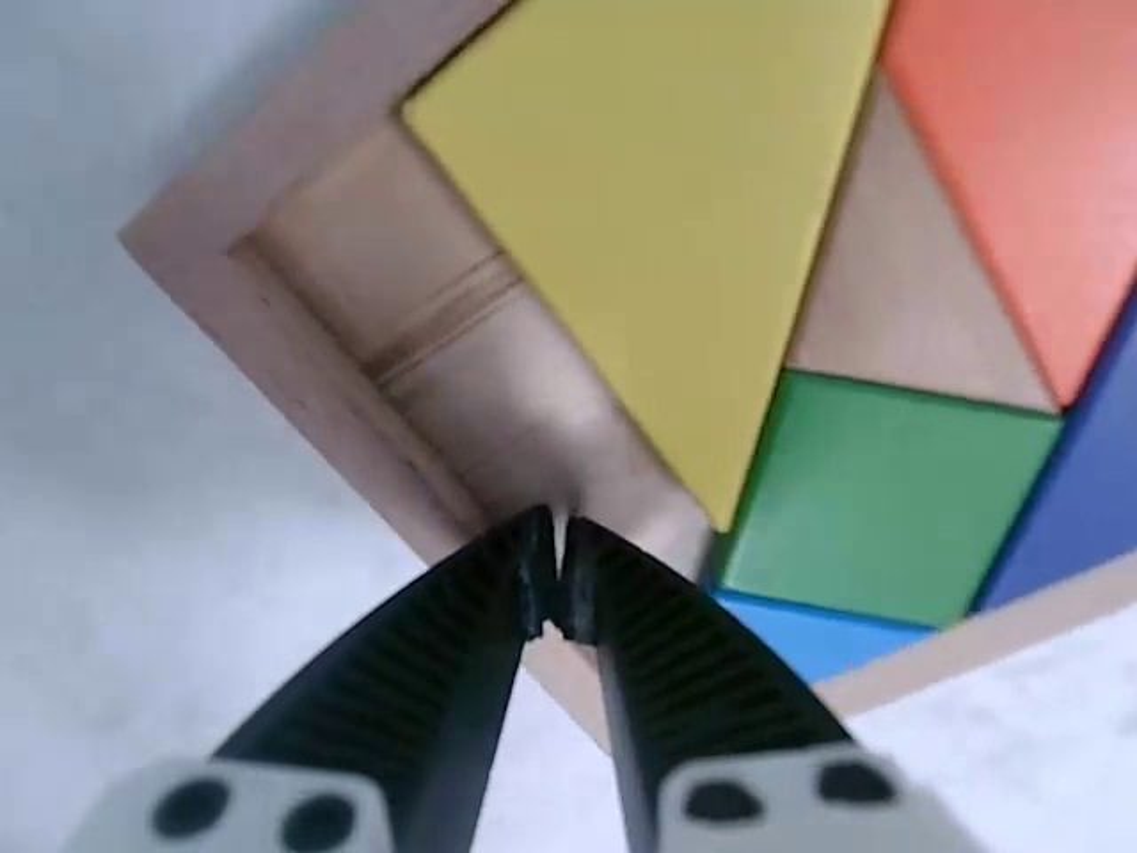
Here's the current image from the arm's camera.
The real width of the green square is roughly 5.0 centimeters.
